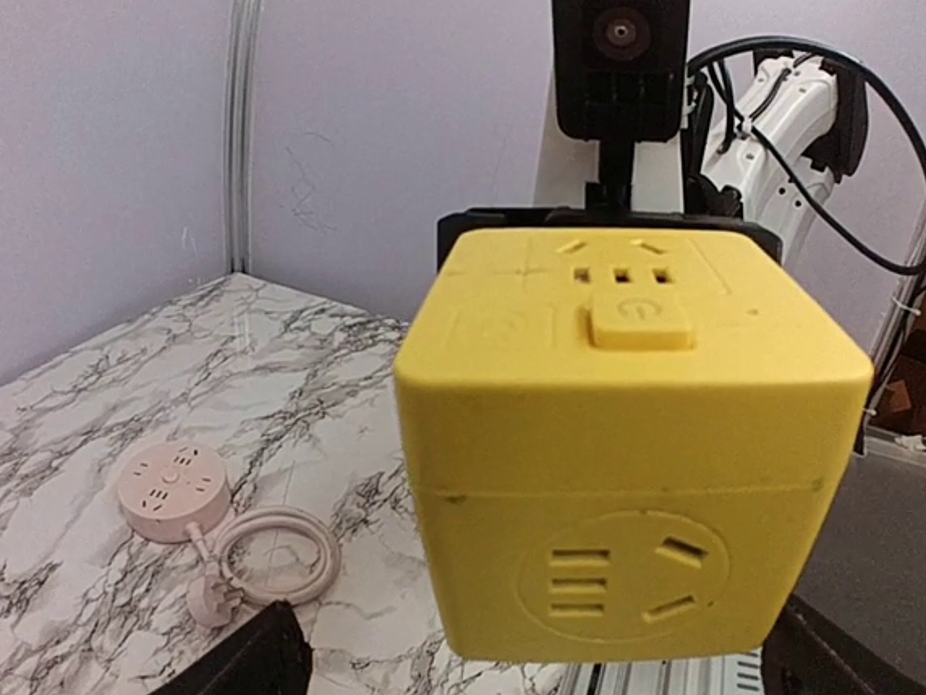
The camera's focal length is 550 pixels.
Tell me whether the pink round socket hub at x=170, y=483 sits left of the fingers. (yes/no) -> yes
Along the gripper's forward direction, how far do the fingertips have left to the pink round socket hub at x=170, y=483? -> 23.5 centimetres or so.
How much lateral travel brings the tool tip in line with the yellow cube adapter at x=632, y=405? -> Looks like 1.0 centimetres right.
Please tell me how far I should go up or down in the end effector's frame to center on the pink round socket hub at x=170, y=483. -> You'd move 16.8 centimetres down.
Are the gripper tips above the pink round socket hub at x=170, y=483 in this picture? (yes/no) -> No.
